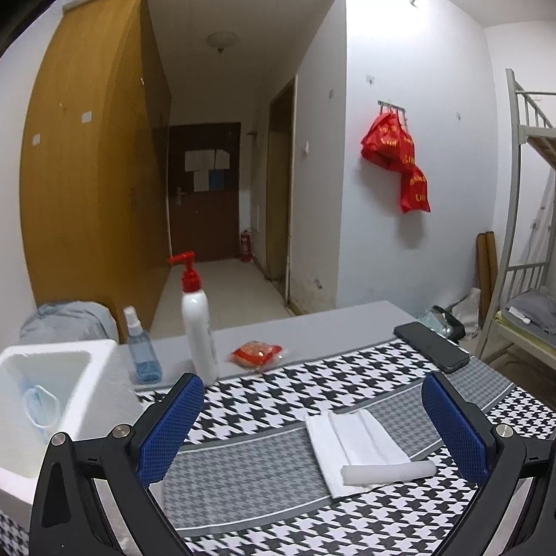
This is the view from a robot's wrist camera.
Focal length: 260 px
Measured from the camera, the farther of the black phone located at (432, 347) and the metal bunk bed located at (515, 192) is the metal bunk bed.
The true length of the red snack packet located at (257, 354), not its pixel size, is 8.4 cm.
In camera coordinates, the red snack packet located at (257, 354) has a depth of 42.4 cm.
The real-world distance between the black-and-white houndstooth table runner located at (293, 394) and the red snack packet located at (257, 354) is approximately 9.5 cm.
